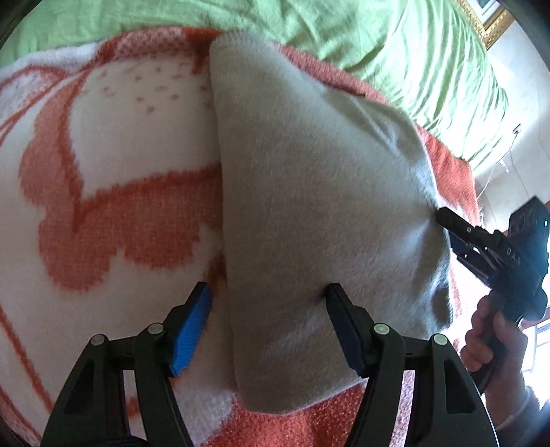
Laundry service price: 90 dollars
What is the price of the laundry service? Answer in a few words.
90 dollars
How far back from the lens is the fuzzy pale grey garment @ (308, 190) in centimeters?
Estimated at 13.0 cm.
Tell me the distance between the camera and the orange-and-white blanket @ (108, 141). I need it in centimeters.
It's about 11.2 cm away.
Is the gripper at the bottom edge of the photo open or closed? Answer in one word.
Open
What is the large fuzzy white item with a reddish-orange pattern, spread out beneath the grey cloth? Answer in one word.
Blanket
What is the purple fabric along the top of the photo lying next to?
That fabric is green, not purple.
